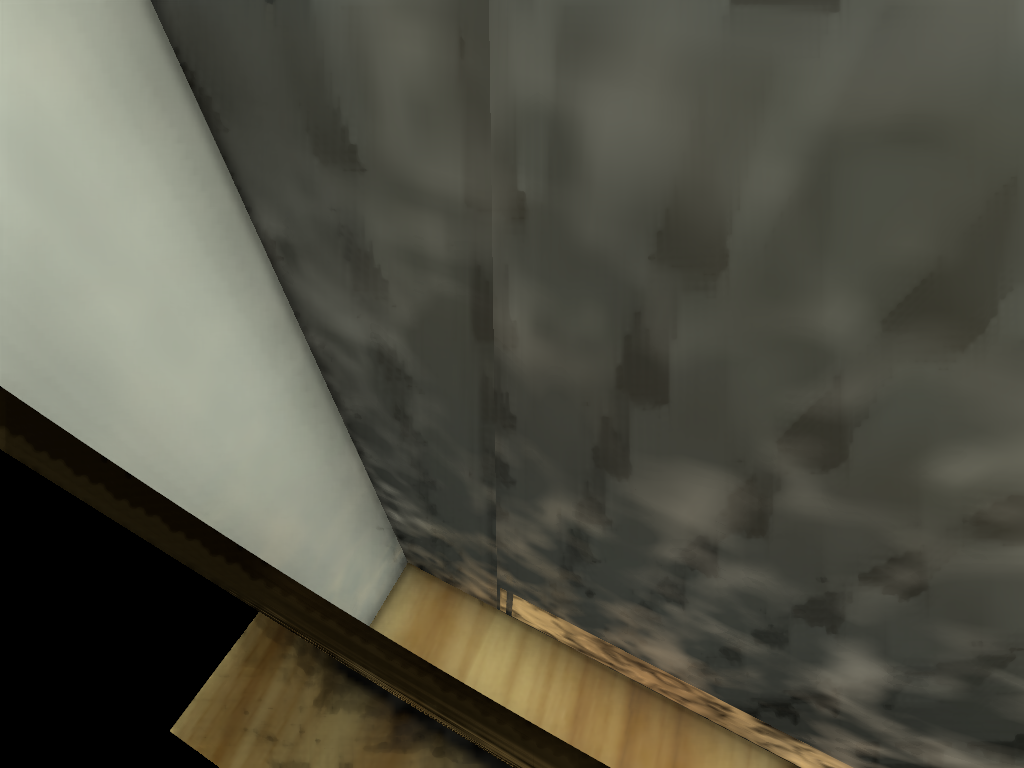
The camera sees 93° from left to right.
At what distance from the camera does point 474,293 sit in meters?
0.153

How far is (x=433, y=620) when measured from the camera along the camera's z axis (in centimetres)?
45.1

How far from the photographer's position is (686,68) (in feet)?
0.282

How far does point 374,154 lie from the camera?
131 mm

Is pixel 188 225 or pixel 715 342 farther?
pixel 188 225

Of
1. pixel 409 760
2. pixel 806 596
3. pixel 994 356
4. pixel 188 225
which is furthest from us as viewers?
pixel 409 760

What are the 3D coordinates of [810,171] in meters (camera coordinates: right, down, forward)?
(0.055, -0.039, 0.089)

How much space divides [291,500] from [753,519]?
22.7 cm

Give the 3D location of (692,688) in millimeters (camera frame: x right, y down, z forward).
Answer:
(135, 228, 362)

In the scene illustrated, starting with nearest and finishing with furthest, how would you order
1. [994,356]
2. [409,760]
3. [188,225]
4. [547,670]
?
[994,356]
[188,225]
[409,760]
[547,670]

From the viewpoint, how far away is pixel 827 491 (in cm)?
14.7

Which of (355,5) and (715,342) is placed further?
(715,342)

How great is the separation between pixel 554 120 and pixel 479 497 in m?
0.212

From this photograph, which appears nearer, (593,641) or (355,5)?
(355,5)

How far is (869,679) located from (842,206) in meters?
0.241

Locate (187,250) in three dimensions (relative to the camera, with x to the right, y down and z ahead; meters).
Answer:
(-0.108, -0.044, 0.160)

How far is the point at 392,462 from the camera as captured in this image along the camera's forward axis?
0.297 m

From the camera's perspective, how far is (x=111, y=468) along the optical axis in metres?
0.017

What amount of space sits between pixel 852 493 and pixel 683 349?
69 mm

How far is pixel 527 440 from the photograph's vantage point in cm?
20.5

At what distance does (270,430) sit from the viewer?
228 millimetres

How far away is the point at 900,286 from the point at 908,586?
124mm

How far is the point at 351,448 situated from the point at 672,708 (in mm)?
353
